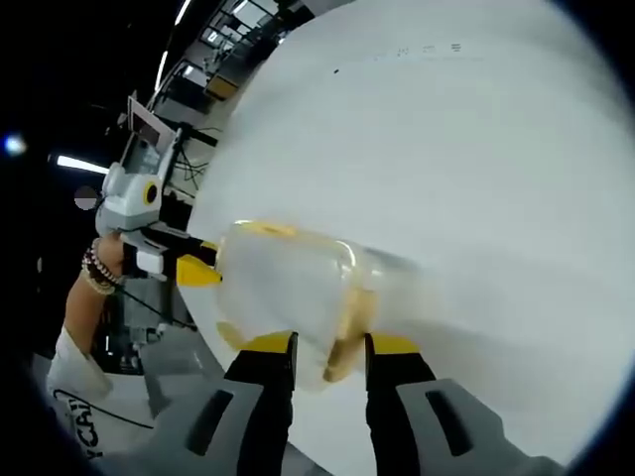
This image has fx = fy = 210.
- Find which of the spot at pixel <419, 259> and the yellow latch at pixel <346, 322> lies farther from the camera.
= spot at pixel <419, 259>
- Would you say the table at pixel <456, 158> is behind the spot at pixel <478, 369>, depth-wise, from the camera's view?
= Yes.
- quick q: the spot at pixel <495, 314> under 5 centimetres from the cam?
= No.
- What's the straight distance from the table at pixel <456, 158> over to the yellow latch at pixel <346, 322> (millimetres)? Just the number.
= 166
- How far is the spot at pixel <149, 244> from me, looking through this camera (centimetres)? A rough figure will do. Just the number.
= 17
